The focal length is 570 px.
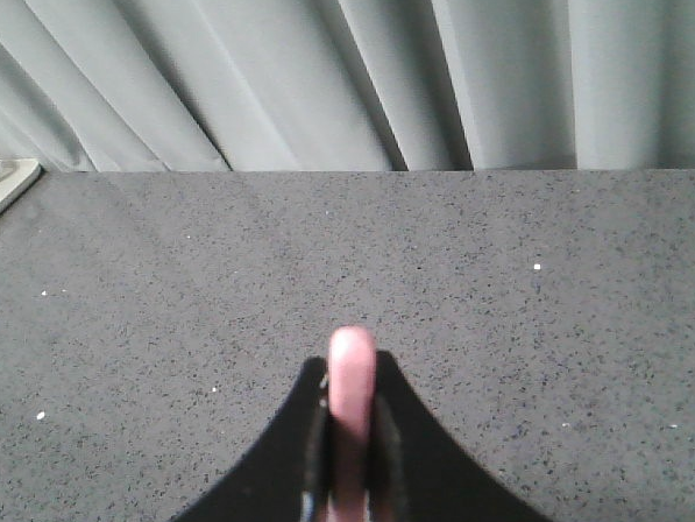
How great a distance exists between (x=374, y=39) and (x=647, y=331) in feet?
0.903

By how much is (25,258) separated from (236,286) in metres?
0.315

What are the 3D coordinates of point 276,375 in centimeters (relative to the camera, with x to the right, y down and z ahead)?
(-5.0, 8.1, 40.7)

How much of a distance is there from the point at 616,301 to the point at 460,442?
13.0 cm

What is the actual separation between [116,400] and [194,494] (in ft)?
0.394

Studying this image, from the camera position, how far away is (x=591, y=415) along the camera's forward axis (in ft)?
1.028

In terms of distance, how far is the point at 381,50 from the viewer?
43.7 centimetres

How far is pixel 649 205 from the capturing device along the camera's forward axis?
15.62 inches

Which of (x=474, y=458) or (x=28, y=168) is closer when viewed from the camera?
(x=474, y=458)

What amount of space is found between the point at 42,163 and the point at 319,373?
812 mm

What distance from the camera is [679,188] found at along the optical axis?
0.398 meters

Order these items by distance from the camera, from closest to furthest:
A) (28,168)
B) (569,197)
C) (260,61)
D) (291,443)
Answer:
(291,443), (569,197), (260,61), (28,168)

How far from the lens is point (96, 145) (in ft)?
2.224

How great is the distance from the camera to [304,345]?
1.368 ft

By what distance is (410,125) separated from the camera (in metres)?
0.486

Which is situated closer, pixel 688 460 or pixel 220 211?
pixel 688 460

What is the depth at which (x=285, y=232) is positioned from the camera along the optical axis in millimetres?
518

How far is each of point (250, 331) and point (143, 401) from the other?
0.093 m

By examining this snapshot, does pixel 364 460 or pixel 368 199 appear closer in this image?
pixel 364 460

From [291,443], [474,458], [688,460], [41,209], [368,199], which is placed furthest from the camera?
[41,209]

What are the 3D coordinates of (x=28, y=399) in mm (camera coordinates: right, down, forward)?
(-263, 114, 480)

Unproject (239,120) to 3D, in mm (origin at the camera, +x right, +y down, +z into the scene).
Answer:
(-106, -138, 558)

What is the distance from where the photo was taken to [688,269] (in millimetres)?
353
